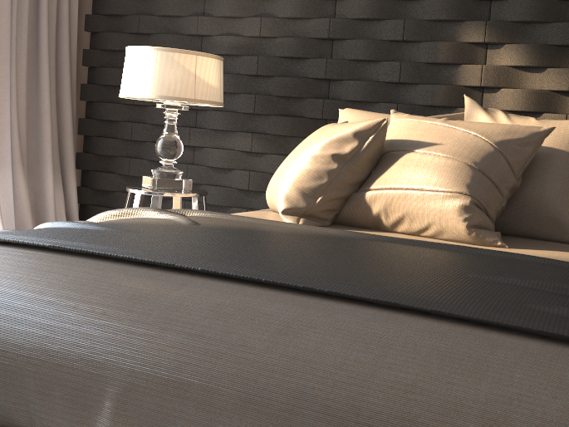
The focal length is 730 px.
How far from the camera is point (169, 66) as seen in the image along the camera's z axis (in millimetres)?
3265

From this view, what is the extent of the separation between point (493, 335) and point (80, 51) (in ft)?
12.5

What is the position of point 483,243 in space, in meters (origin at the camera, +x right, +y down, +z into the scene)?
(0.60, 0.09, 2.17)

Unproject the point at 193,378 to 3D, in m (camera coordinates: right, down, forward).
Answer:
(-0.15, 0.29, 1.34)

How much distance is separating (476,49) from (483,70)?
0.12m

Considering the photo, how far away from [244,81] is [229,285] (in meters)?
2.46

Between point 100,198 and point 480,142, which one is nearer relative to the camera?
point 480,142

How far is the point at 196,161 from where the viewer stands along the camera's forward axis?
4088 millimetres

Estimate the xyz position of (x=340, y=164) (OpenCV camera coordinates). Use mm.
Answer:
(185, -159, 2396)

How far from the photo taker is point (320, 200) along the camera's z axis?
7.84ft

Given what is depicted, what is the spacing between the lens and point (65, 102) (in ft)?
14.4

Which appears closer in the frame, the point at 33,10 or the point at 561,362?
the point at 561,362

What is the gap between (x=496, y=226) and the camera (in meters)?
2.46

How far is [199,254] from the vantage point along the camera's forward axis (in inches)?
68.1

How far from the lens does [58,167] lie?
4.36 m

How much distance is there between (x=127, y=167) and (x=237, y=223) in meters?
2.21

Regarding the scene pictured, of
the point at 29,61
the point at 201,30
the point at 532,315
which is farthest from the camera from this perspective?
the point at 29,61

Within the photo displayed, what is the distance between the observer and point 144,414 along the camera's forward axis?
137cm

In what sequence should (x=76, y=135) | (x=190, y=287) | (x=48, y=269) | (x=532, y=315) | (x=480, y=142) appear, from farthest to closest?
1. (x=76, y=135)
2. (x=480, y=142)
3. (x=48, y=269)
4. (x=190, y=287)
5. (x=532, y=315)

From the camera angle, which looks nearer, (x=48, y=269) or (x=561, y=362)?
(x=561, y=362)

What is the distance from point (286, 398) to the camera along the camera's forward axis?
4.10 ft

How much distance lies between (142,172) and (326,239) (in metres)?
2.45

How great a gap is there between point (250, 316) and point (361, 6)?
7.93 feet
